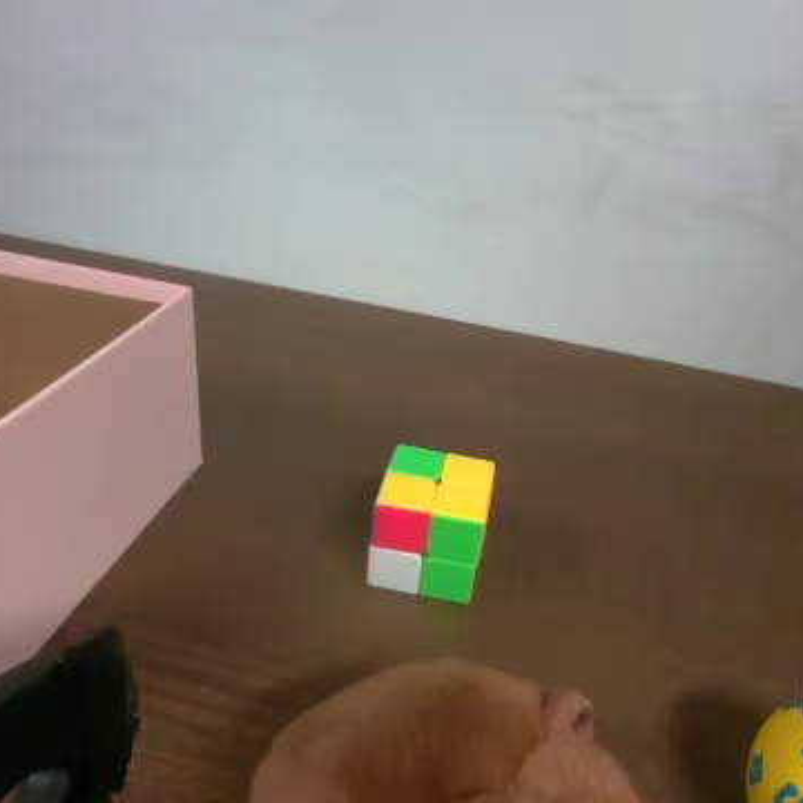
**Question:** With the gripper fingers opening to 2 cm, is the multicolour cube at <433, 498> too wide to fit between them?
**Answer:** Yes.

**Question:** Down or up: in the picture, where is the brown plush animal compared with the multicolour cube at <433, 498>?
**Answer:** Down.

